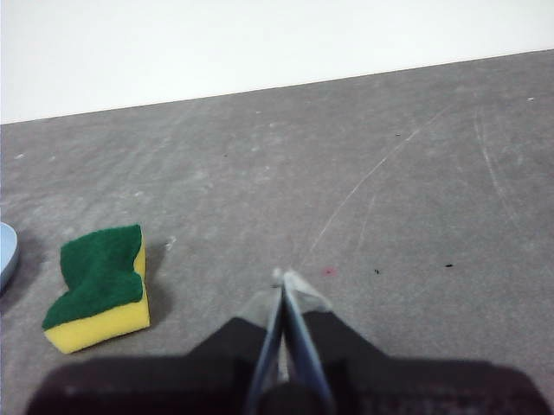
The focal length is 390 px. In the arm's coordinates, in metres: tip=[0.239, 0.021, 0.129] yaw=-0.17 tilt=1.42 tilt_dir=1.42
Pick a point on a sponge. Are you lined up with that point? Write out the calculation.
Sponge: pixel (105, 304)
Spot straight below the gripper: below the picture
Offset right in the picture ≈ -0.134 m
Offset up in the picture ≈ 0.107 m
Picture right, in the arm's axes = (cos(yaw), sin(yaw)) = (cos(-0.17), sin(-0.17)) = (0.986, -0.169)
Picture up, in the arm's axes = (-sin(yaw), cos(yaw)) = (0.169, 0.986)
Move = offset right × picture right + offset up × picture up = -0.134 × (0.986, -0.169) + 0.107 × (0.169, 0.986) = (-0.114, 0.128) m
New position = tip + move = (0.239, 0.021) + (-0.114, 0.128) = (0.125, 0.149) m
Distance to move = √((-0.114)² + 0.128²) = 0.171 m
Lined up (within 0.02 m)? 0.171 ≥ 0.02, so no
